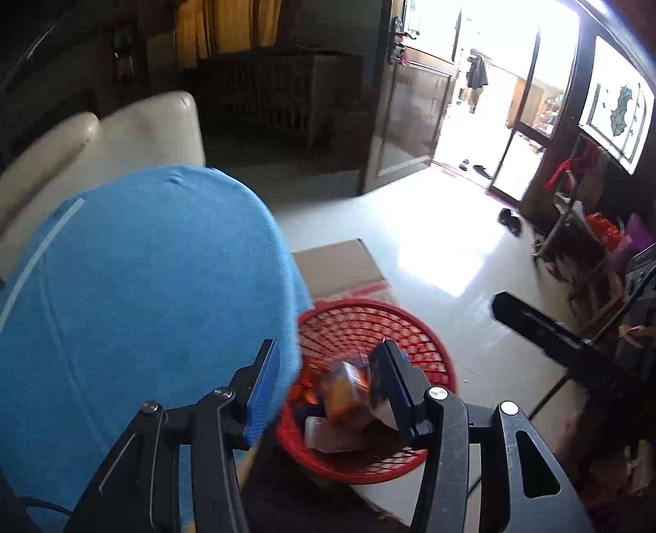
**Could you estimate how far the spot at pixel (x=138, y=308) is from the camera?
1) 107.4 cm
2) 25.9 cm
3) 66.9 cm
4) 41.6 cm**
2) 25.9 cm

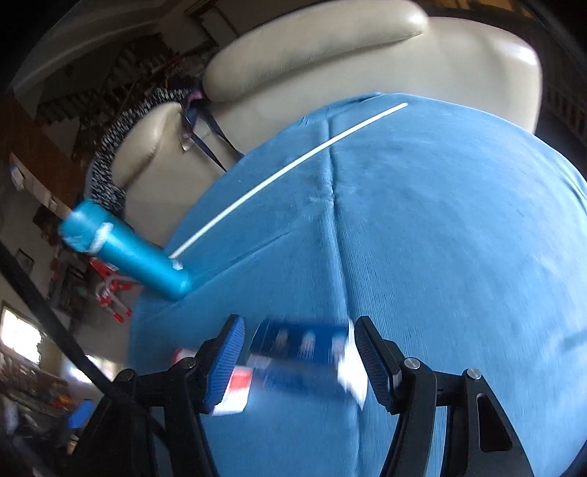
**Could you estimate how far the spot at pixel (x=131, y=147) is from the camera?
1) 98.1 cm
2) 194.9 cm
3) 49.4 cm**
3) 49.4 cm

